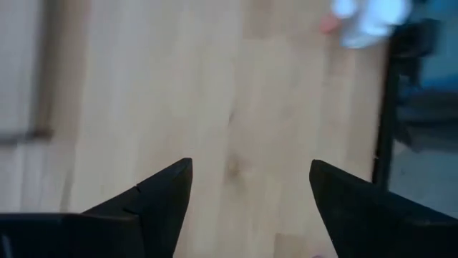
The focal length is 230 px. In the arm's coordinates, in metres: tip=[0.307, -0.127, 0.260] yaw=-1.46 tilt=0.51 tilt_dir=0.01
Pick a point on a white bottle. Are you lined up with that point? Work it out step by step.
White bottle: at (371, 17)
Going straight down, the gripper lands at: (228, 170)
Gap right in the picture ≈ 0.180 m
Gap up in the picture ≈ 0.194 m
Picture right, in the arm's axes = (cos(yaw), sin(yaw)) = (cos(-1.46), sin(-1.46)) = (0.111, -0.994)
Picture up, in the arm's axes = (-sin(yaw), cos(yaw)) = (0.994, 0.111)
Move = gap right * picture right + gap up * picture up = 0.180 * (0.111, -0.994) + 0.194 * (0.994, 0.111) = (0.213, -0.157) m
Target = tip + move = (0.307, -0.127) + (0.213, -0.157) = (0.520, -0.284) m
Length of the move = sqrt(0.213^2 + (-0.157)^2) = 0.265 m
Lined up (within 0.02 m)? 0.265 >= 0.02, so no
